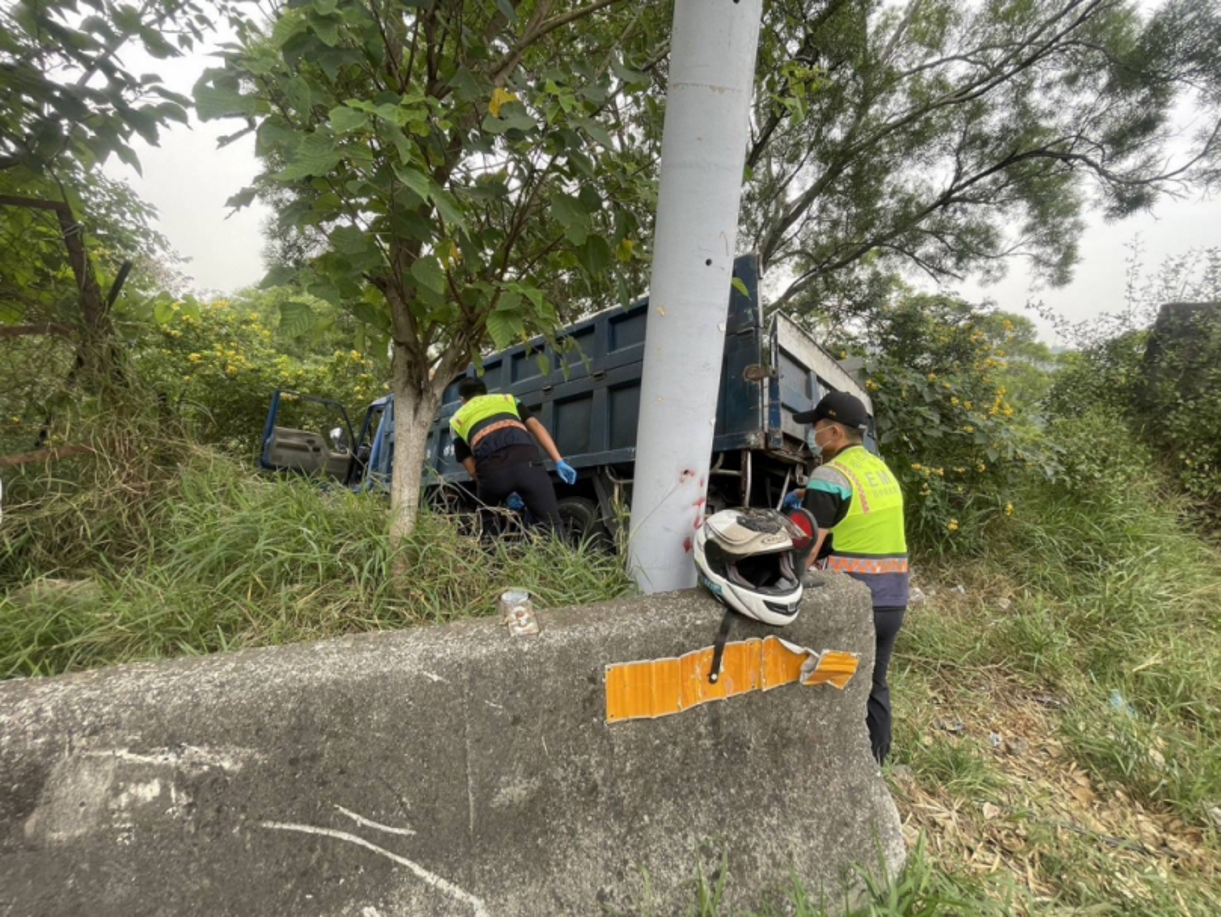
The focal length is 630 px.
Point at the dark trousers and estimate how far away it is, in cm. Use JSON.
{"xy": [880, 685], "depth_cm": 247.6}
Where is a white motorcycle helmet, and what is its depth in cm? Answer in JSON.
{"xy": [753, 563], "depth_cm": 176.4}
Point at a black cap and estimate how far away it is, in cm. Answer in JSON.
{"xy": [836, 412], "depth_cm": 261.4}
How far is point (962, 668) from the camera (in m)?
3.195
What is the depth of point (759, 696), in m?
1.724
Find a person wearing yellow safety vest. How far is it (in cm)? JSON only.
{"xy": [858, 531], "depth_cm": 246.7}
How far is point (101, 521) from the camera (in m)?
2.036
